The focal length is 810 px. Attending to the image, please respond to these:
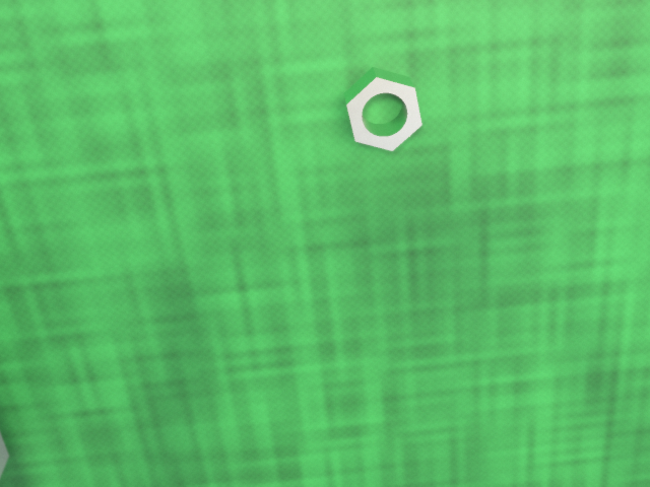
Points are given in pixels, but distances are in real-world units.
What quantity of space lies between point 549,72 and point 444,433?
11.3 centimetres

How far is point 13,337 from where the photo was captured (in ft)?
0.727

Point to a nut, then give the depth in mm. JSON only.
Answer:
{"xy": [393, 128], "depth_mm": 193}

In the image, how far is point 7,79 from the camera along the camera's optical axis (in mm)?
188

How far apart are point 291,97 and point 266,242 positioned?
4.0cm

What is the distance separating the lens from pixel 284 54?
0.188 metres

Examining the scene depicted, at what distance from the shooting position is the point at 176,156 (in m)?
0.199

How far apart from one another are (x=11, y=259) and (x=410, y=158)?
0.105m

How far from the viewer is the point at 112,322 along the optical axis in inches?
8.70

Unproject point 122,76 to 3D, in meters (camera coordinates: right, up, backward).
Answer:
(-0.047, 0.039, -0.189)

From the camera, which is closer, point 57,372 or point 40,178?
point 40,178

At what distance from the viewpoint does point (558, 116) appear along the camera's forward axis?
0.654 feet

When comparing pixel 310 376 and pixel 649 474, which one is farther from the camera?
pixel 649 474

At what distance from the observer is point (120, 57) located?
187 millimetres

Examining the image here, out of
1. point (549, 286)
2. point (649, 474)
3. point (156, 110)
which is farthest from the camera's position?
point (649, 474)

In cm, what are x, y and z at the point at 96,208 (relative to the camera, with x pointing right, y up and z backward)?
(-5.7, 0.9, -20.5)

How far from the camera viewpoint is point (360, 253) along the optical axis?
0.705ft

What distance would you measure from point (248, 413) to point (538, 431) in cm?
8.9
